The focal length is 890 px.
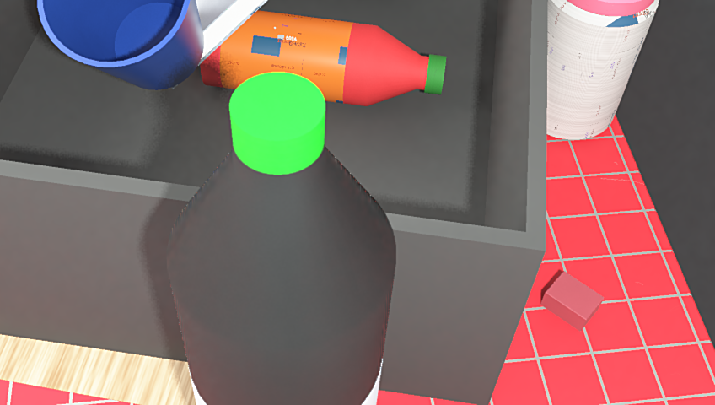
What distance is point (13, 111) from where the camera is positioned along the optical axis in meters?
0.69

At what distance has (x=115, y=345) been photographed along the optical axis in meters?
0.56

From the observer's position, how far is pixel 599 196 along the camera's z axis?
0.67 m

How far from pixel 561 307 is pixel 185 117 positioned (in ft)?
1.04

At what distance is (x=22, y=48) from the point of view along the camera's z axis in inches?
28.28

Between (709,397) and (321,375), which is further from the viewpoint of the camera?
(709,397)

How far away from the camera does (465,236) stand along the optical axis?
1.399 ft

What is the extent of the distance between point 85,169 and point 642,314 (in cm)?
40.9

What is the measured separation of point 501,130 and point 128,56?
0.833 ft

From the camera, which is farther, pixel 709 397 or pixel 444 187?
pixel 444 187

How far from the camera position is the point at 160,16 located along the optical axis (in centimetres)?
57.8

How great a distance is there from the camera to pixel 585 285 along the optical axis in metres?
0.60

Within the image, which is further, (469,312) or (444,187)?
(444,187)

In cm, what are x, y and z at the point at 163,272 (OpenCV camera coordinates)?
(-10.6, 3.8, 48.6)

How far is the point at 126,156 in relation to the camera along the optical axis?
26.18 inches

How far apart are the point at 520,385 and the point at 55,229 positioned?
299 millimetres

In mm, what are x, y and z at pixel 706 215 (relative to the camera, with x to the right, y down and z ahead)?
(356, 13, 910)
